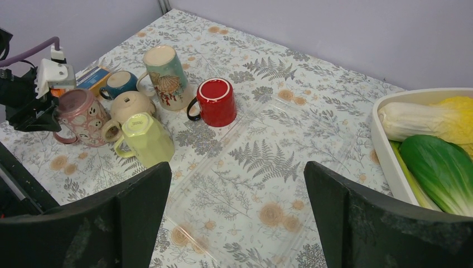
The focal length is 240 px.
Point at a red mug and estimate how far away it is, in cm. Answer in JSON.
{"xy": [217, 101], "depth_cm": 52.2}
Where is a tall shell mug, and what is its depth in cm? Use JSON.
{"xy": [164, 69], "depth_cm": 53.2}
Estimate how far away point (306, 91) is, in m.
0.632
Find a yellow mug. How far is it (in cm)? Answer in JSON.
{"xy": [146, 139], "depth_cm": 46.4}
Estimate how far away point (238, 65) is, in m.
0.711
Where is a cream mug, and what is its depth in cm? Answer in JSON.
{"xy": [130, 106], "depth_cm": 52.5}
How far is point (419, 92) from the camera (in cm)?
50.0
